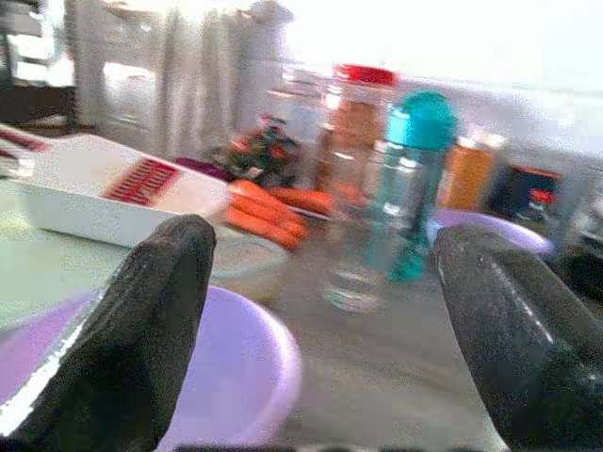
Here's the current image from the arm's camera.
Between the spot at pixel x=382, y=314 and the spot at pixel x=498, y=395, the object deeper in the scene is the spot at pixel x=382, y=314.
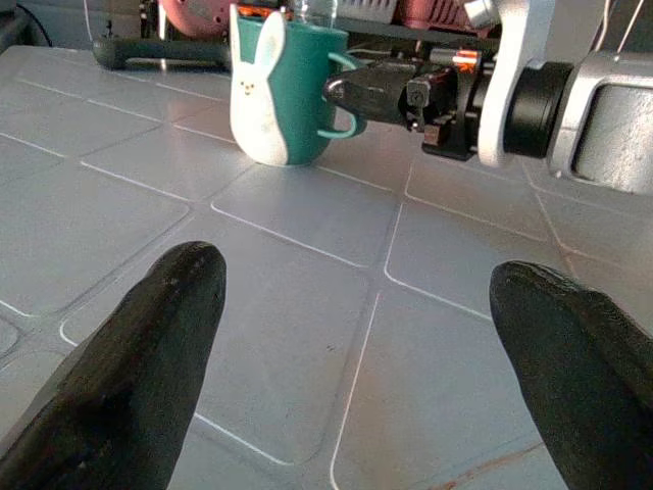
Between the spot at pixel x=180, y=221 and the spot at pixel x=121, y=346, the object deeper in the scene is the spot at pixel x=180, y=221.
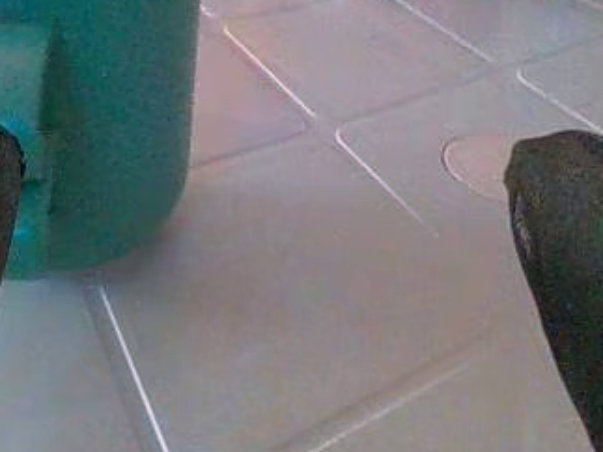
Between the spot at pixel x=400, y=436 and the spot at pixel x=286, y=174, the object deeper in the scene is the spot at pixel x=286, y=174.
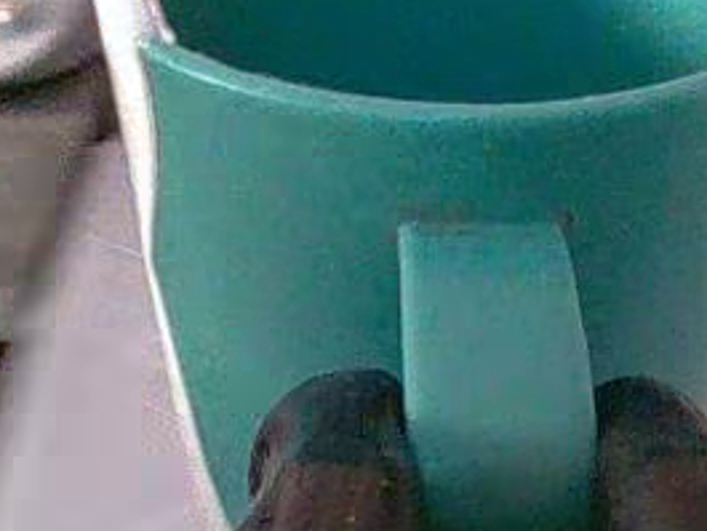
Between the spot at pixel x=9, y=356 and the spot at pixel x=676, y=156, the object deeper in the scene is the spot at pixel x=9, y=356.
